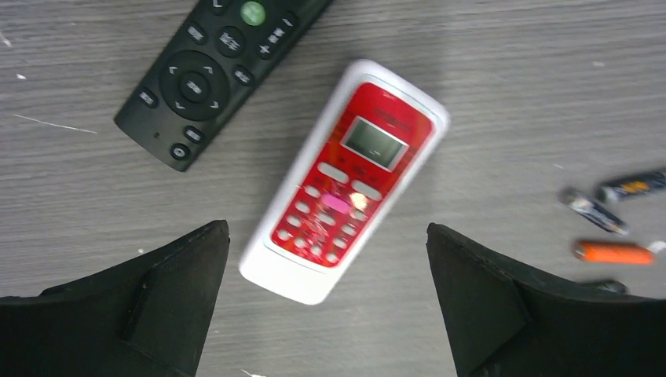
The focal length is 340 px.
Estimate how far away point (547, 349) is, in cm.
6.8
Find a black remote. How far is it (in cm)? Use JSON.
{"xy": [236, 35], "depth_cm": 13.9}
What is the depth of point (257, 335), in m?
0.228
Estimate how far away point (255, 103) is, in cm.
16.4
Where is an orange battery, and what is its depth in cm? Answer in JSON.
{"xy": [590, 251], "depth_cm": 20.1}
